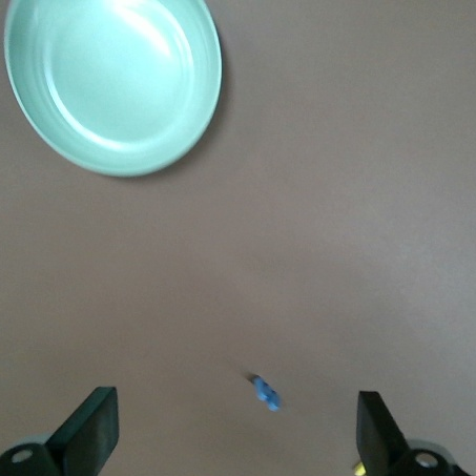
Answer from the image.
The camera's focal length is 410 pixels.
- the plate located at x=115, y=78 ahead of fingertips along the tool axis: 9.9 in
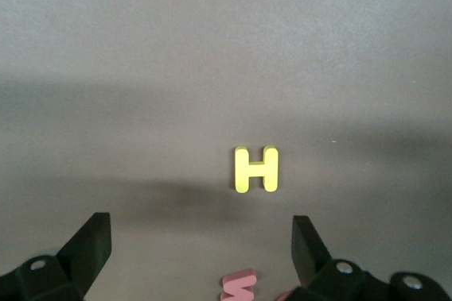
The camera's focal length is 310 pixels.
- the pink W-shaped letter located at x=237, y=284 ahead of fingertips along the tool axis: 2.2 in
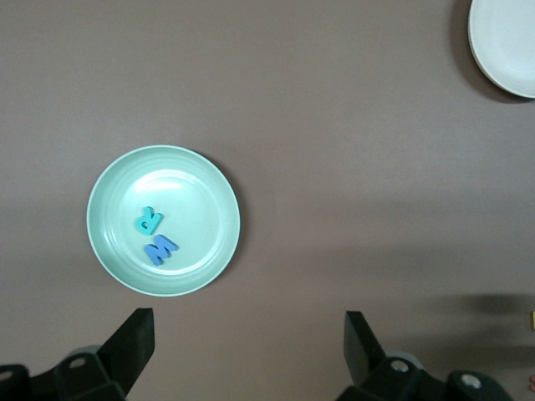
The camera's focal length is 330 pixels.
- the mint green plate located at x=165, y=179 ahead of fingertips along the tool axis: 11.0 in
